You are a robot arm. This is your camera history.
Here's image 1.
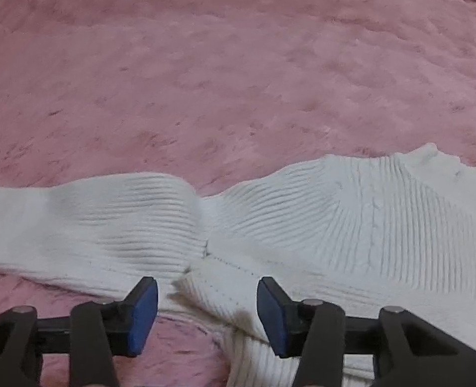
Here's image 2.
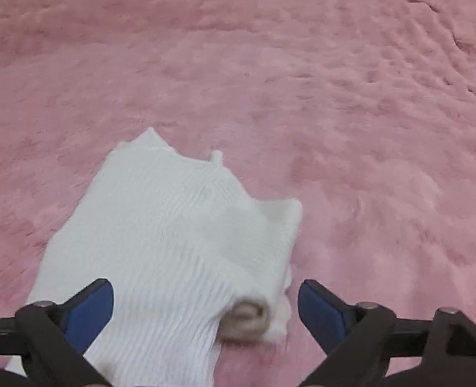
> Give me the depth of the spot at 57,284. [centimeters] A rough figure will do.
Roughly 24 cm.
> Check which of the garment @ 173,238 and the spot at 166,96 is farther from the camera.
The spot at 166,96.
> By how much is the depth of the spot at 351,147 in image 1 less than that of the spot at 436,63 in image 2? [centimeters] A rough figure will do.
43 cm.
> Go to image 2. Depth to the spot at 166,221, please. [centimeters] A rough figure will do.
Roughly 30 cm.
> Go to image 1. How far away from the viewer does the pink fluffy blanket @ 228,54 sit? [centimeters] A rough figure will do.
Roughly 54 cm.
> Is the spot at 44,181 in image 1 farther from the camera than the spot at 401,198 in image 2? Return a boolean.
False
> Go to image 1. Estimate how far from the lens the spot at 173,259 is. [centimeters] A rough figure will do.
Roughly 22 cm.
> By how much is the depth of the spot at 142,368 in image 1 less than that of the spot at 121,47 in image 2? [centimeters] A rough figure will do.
70 cm.
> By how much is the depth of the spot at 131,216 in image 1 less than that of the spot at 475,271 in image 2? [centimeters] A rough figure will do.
4 cm.
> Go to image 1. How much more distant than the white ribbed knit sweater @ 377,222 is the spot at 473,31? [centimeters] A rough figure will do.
Roughly 48 cm.
